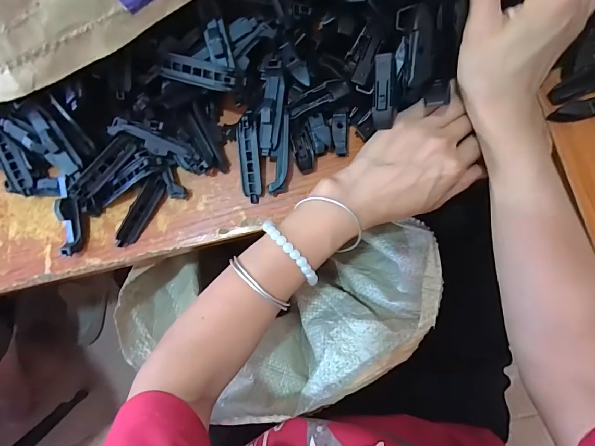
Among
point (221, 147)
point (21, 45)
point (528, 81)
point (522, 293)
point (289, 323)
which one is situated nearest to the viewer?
point (21, 45)

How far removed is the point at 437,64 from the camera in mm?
264

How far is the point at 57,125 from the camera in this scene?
27.8cm

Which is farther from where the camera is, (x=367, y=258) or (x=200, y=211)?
(x=367, y=258)

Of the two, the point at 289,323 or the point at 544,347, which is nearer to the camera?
the point at 544,347

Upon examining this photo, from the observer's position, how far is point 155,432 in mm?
202

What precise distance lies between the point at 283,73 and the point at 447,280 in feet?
0.907

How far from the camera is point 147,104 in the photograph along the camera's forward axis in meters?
0.261

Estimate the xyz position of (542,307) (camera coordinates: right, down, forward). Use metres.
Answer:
(0.171, 0.060, 0.264)

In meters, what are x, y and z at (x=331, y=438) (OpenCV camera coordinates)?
(0.024, 0.158, 0.260)

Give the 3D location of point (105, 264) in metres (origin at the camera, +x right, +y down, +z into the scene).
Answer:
(-0.176, 0.038, 0.305)

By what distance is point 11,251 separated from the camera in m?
0.305

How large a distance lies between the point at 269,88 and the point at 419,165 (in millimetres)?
137

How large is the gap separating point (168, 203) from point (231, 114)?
0.102 metres

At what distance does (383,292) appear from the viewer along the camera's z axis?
0.386 meters

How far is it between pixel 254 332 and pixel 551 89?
1.064 feet

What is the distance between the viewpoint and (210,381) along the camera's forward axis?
250mm

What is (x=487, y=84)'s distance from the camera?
24.6 centimetres

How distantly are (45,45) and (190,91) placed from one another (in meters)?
0.104

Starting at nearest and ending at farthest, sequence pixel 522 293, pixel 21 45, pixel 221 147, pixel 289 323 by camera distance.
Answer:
1. pixel 21 45
2. pixel 522 293
3. pixel 221 147
4. pixel 289 323

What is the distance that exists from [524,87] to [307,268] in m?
0.190

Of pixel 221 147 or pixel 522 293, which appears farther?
pixel 221 147

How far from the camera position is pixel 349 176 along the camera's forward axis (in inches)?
11.19
